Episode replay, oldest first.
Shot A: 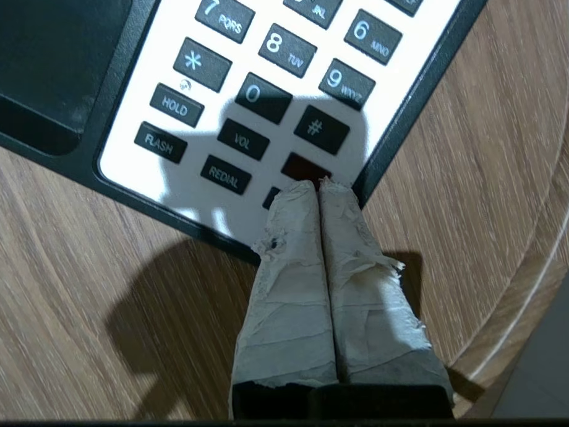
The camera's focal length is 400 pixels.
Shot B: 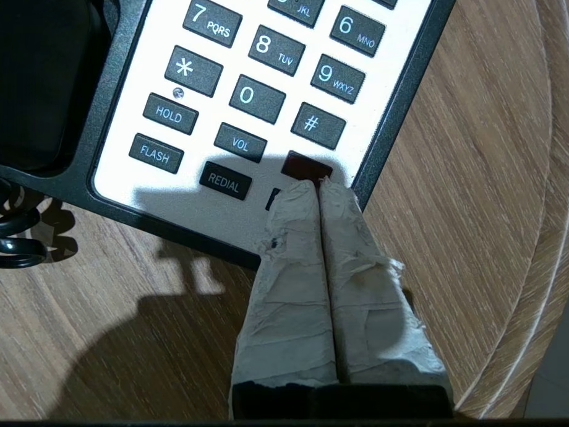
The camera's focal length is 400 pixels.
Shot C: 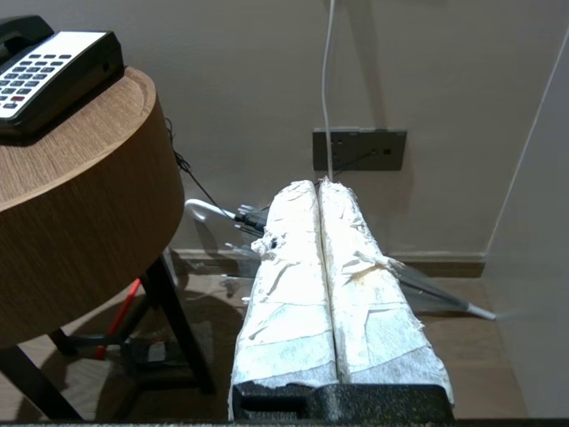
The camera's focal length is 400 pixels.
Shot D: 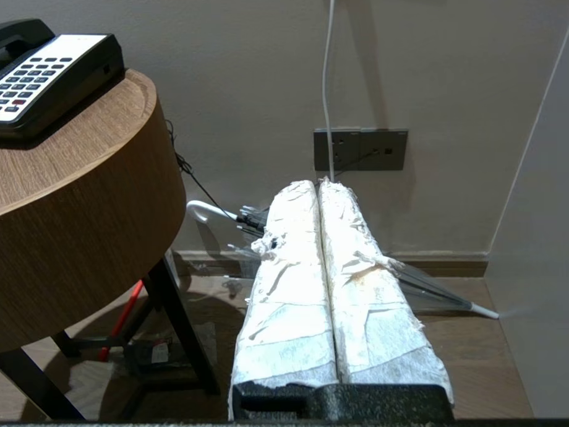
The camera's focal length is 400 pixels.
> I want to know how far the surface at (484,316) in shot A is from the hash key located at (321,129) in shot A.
12.5 cm.
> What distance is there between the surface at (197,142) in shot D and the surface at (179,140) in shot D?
3.6 cm.
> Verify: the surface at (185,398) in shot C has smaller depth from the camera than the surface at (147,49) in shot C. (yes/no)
No.
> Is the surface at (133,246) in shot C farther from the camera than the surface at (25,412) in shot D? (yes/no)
No.
